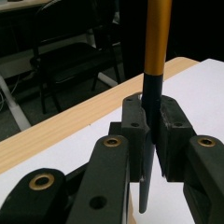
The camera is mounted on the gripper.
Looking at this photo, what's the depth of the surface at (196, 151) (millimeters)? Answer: 66 mm
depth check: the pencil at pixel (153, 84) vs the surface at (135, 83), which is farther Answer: the surface at (135, 83)
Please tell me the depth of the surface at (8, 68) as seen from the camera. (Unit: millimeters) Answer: 1451 mm
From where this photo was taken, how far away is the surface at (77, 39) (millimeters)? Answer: 1656 mm
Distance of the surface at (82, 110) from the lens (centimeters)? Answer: 45.3 cm
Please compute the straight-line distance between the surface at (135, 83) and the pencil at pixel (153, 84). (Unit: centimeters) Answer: 43.5 cm
